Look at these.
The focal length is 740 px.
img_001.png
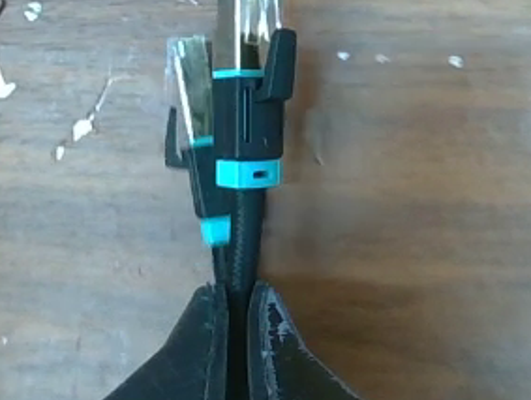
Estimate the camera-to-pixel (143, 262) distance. Approximately 17.0 cm
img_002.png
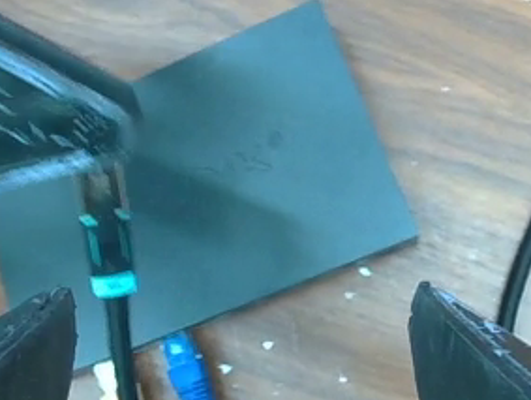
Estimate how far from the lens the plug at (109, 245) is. Approximately 18.7 cm
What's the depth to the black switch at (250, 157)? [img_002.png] Approximately 28.0 cm
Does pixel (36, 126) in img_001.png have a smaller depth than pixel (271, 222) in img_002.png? Yes
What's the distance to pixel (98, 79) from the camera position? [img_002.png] Approximately 18.5 cm
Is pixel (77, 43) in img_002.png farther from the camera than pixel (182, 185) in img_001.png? Yes
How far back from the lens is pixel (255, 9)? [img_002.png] Approximately 31.6 cm
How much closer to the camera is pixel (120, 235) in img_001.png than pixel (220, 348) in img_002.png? 12.6 cm
